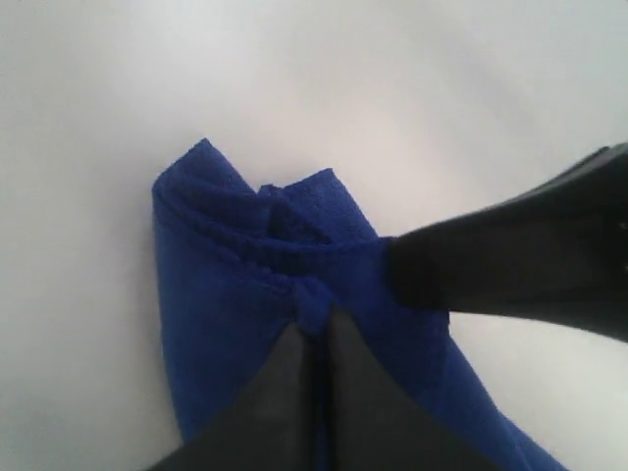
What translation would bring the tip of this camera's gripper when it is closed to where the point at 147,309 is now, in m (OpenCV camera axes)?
(-0.066, 0.005, 0.069)

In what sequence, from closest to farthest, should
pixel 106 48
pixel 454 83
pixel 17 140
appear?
pixel 17 140
pixel 106 48
pixel 454 83

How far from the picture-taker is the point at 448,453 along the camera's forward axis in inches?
2.45

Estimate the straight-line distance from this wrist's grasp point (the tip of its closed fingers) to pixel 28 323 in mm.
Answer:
113

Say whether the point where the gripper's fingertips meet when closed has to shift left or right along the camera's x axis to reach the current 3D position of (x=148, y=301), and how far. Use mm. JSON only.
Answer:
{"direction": "left", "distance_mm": 66}

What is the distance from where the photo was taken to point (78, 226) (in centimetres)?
19.2

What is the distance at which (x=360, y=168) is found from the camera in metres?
0.261

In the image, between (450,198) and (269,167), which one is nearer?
(269,167)

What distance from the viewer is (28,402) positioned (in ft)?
0.530

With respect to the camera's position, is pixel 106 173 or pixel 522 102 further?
pixel 522 102

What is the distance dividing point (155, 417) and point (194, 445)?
12.5 cm

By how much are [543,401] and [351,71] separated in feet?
0.688

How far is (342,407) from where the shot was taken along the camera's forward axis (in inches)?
2.97

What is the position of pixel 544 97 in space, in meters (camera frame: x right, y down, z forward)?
(0.174, -0.087, 0.366)

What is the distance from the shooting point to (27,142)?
0.650 feet

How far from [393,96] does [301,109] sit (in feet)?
0.224

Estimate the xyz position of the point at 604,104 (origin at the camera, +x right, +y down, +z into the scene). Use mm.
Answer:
(239, -89, 399)

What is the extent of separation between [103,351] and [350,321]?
0.113m

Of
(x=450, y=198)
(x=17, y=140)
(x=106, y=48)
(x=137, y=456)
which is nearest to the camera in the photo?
(x=137, y=456)

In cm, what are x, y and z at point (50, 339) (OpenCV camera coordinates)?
(-9.2, 4.4, 17.2)

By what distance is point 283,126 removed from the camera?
25.3cm

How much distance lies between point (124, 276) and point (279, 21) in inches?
6.84

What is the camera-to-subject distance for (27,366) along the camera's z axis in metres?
0.166

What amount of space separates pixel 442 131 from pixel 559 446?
182 mm

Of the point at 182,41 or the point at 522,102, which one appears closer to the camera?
the point at 182,41

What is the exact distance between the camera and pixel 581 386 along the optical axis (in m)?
0.267

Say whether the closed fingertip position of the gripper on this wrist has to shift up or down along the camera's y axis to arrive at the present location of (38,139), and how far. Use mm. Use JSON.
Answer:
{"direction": "up", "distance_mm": 62}
